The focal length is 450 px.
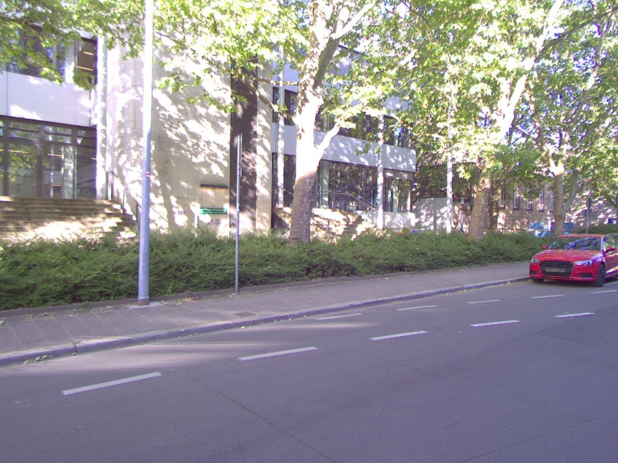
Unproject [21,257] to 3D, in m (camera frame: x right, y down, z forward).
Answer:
(-5.01, 0.43, 7.66)

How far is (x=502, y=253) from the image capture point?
17306 mm

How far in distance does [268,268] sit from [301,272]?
993mm

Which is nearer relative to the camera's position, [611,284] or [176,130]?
[611,284]

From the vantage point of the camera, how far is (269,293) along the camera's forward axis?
30.1ft

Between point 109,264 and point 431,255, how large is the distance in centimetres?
971

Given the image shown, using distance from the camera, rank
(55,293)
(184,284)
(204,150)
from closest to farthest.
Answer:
(55,293) → (184,284) → (204,150)

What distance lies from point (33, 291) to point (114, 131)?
10.9 meters

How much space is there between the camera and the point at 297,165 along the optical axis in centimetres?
1135

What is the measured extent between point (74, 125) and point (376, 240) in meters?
14.0

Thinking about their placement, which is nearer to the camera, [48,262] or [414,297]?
[48,262]

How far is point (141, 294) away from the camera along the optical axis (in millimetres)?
7858

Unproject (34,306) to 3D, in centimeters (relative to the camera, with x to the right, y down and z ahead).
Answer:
(-437, 114, 701)

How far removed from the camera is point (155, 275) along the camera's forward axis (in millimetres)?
8682

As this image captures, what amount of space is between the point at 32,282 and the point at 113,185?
402 inches

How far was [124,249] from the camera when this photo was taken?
9123 millimetres

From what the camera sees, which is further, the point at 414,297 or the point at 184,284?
the point at 414,297

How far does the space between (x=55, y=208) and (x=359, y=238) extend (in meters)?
9.96

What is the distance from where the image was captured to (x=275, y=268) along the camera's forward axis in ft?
33.5

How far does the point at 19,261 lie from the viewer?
790 cm

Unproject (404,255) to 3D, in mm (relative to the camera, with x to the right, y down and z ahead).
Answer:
(2921, 689, 13783)

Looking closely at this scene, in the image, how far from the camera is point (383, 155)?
86.4ft

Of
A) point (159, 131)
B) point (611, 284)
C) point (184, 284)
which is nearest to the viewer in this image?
point (184, 284)
